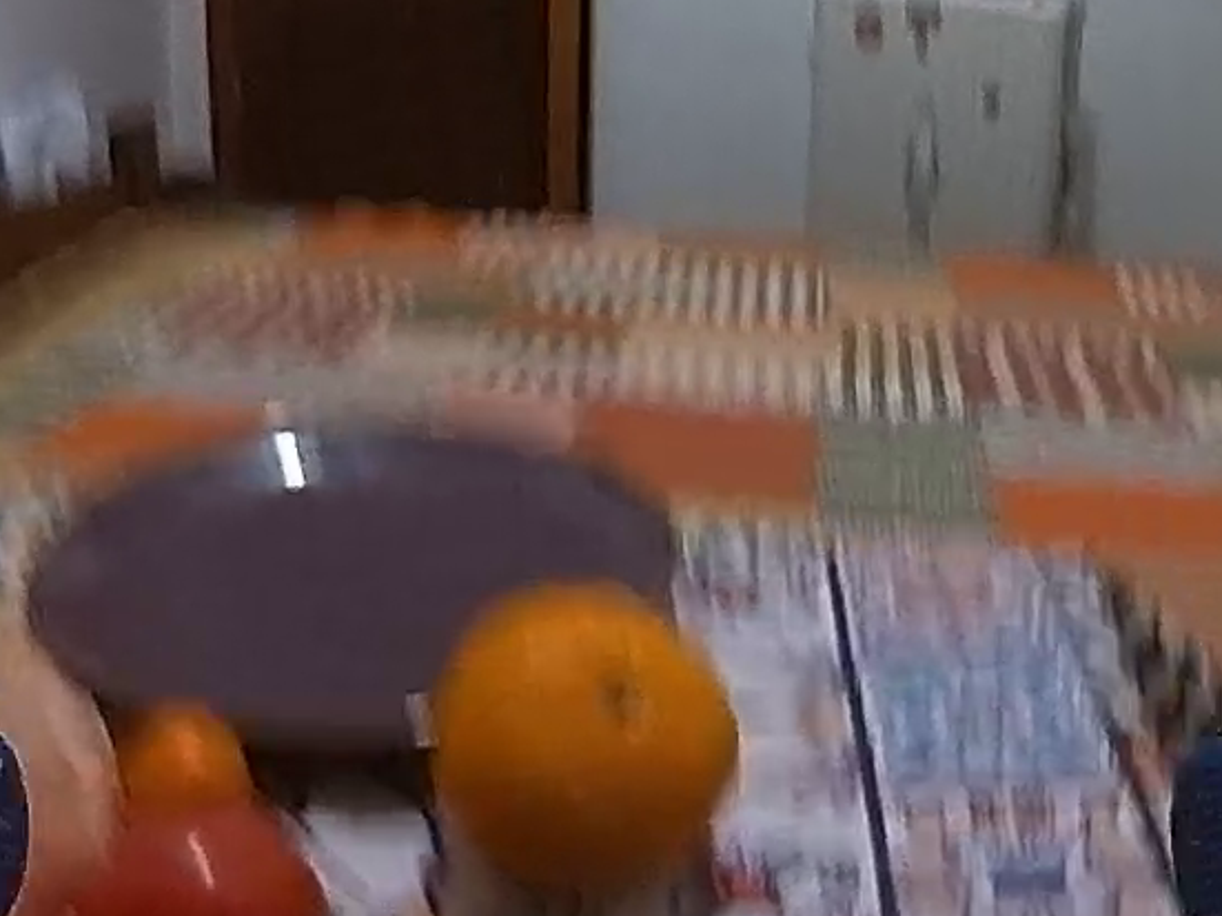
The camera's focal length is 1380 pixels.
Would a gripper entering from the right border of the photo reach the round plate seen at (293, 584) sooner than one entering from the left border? no
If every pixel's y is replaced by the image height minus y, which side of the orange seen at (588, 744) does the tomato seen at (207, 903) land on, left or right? left
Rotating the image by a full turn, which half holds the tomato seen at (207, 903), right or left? left
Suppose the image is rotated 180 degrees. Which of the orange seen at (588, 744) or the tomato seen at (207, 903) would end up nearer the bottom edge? the orange
